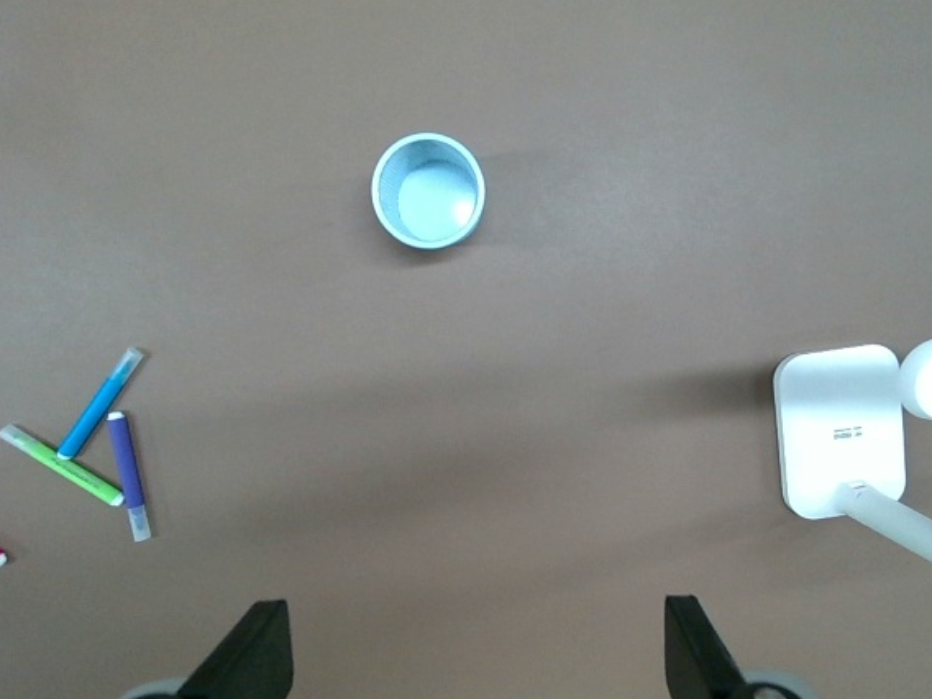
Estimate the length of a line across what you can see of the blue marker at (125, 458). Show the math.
Physical span ≈ 13.2 cm
Endpoints: (115, 411), (143, 538)
Span in pixels = sqrt((143 - 115)^2 + (538 - 411)^2) = 130 px
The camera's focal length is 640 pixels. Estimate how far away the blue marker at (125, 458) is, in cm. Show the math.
Distance = focal length * physical span / span in pixels = 640 * 13.2 / 130 = 65.0 cm
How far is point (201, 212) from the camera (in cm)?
60.3
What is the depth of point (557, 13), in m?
0.581
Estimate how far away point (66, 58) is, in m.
0.582
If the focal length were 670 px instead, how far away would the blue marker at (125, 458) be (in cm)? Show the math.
Distance = focal length * physical span / span in pixels = 670 * 13.2 / 130 = 68.0 cm
